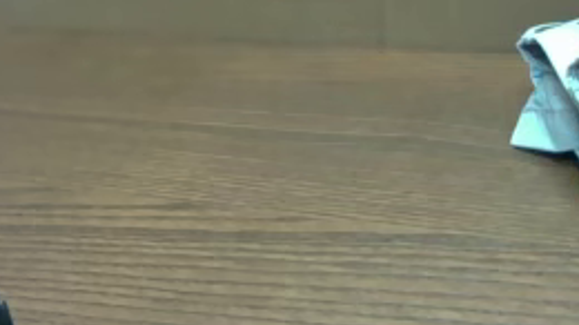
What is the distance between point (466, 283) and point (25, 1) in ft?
1.803

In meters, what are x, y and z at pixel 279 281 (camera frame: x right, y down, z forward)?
(-0.004, 0.061, 0.394)

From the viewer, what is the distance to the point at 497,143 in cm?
48.9

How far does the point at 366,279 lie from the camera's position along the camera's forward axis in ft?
1.273

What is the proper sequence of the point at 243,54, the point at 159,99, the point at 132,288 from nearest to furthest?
1. the point at 132,288
2. the point at 159,99
3. the point at 243,54

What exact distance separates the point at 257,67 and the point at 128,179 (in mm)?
180

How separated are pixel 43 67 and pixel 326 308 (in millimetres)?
409

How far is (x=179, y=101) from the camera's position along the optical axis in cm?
58.4

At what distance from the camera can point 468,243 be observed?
40.4 cm

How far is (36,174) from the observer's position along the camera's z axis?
507 millimetres

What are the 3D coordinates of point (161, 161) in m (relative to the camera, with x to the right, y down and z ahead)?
(-0.087, -0.002, 0.509)

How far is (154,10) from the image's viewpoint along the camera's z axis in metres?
0.690

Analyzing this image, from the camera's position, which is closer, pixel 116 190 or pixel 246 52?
pixel 116 190

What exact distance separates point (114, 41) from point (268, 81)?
0.189 metres

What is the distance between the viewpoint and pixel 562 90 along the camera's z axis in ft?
1.430

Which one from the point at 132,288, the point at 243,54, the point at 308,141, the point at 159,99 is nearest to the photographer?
the point at 132,288

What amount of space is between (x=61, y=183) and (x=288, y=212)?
0.521 feet

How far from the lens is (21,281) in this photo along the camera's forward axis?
1.363 feet

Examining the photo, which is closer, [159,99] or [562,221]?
[562,221]

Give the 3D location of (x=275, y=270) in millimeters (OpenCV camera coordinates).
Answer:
(-7, 57, 401)

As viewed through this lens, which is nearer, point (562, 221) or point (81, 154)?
point (562, 221)

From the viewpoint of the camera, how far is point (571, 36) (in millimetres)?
430

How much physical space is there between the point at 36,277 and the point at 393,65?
32.9 cm
